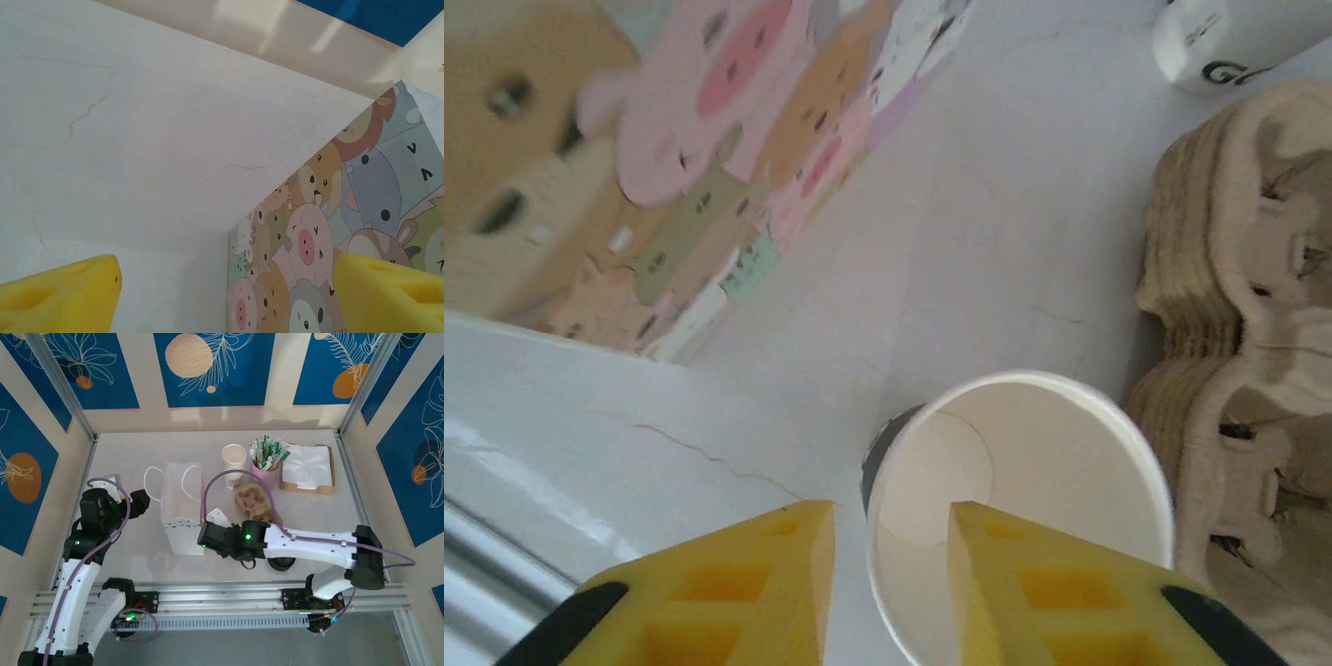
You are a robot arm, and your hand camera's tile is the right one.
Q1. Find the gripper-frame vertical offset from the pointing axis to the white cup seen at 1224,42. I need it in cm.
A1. 8.1 up

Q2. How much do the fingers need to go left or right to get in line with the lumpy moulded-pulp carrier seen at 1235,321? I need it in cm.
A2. 13.0 to the right

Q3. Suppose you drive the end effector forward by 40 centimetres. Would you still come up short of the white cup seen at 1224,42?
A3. No.

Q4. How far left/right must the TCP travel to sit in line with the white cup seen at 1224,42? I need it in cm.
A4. 16.2 to the right

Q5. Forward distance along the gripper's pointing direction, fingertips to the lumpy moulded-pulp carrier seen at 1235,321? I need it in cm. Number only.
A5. 11.7

